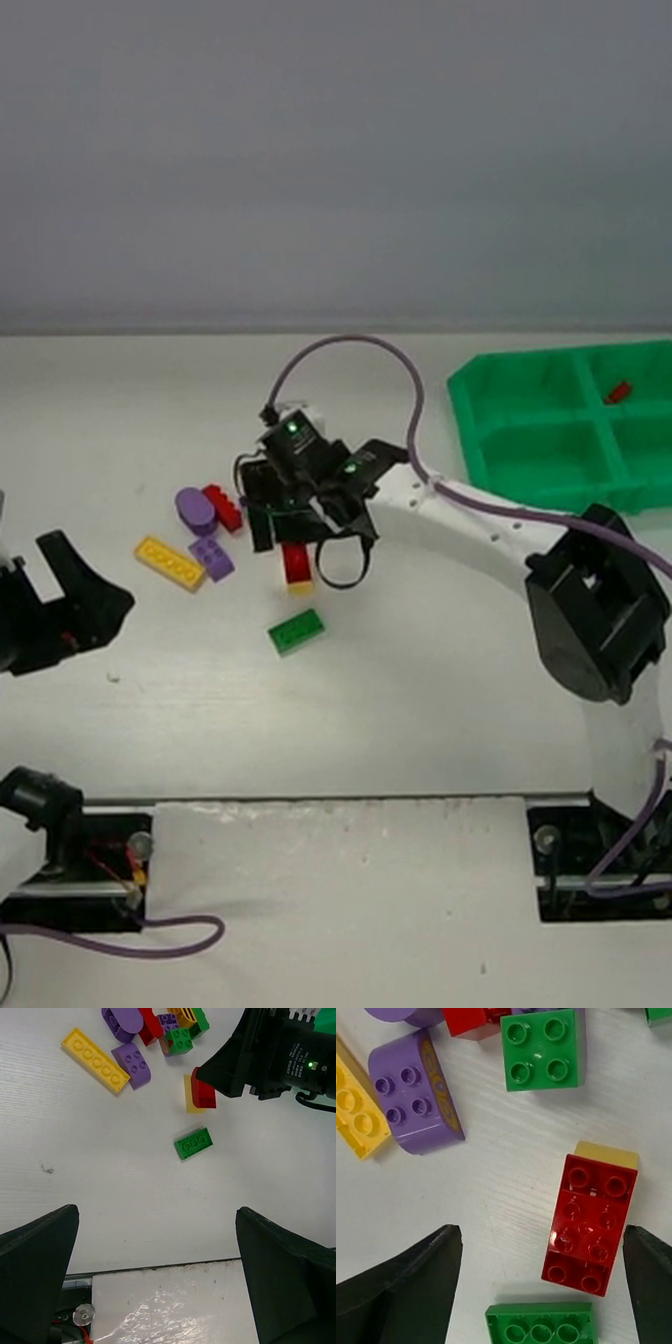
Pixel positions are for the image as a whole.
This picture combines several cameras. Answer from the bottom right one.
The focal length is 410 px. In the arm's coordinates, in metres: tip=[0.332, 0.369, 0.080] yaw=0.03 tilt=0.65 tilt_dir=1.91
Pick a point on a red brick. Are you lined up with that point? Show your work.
Red brick: at (589, 1226)
Going straight down, the gripper lands at: (559, 1205)
Gap right in the picture: about 0.014 m
Gap up in the picture: about -0.009 m
Picture right, in the arm's axes = (cos(yaw), sin(yaw)) = (cos(0.03), sin(0.03)) = (1.000, 0.030)
Picture up, in the arm's axes = (-sin(yaw), cos(yaw)) = (-0.030, 1.000)
Move = gap right * picture right + gap up * picture up = 0.014 * (1.000, 0.030) + (-0.009) * (-0.030, 1.000) = (0.014, -0.009) m
New position = tip + move = (0.332, 0.369) + (0.014, -0.009) = (0.346, 0.360) m
Length of the move = sqrt(0.014^2 + (-0.009)^2) = 0.017 m
Lined up (within 0.02 m)? 0.017 < 0.02, so yes
